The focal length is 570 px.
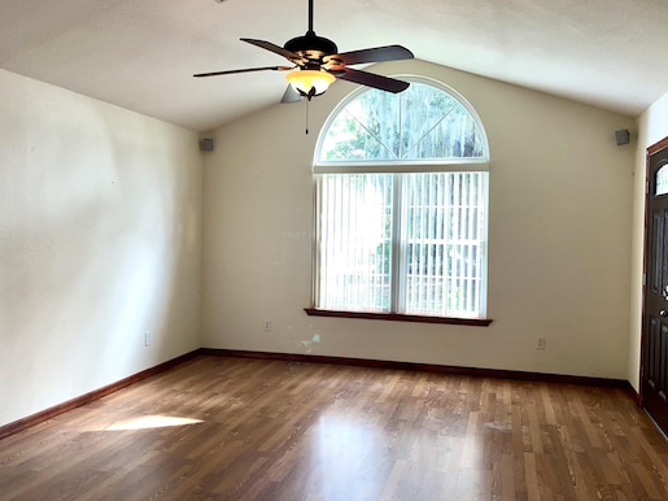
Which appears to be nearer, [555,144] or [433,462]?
[433,462]

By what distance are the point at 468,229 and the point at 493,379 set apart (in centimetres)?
143

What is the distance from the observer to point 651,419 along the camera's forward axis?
4.27 metres

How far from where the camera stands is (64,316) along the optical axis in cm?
427

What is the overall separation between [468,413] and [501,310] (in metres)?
1.34

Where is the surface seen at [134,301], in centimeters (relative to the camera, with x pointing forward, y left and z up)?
(512, 178, -46)

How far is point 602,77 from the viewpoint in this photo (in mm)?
4168

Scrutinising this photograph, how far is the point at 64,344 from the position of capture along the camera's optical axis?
427 cm

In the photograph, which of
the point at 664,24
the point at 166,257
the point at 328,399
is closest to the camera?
the point at 664,24

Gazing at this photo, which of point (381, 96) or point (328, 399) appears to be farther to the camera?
point (381, 96)

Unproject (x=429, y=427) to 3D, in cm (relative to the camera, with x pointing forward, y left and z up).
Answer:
(408, -67, -124)

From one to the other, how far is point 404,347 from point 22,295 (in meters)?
3.41

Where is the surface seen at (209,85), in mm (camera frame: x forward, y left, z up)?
(4879, 1069, 1421)

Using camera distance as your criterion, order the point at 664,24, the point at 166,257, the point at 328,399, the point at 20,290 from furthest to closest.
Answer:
the point at 166,257
the point at 328,399
the point at 20,290
the point at 664,24

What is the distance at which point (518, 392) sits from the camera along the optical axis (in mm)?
4993

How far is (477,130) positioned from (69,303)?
3900 millimetres

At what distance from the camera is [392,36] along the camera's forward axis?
465 centimetres

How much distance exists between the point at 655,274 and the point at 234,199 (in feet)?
13.1

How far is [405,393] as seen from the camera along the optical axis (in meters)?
4.90

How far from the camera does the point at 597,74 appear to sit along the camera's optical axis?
4139 mm

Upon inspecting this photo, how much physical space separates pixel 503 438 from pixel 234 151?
389 centimetres

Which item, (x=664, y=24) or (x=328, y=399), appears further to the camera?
(x=328, y=399)

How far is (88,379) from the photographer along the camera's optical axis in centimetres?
455
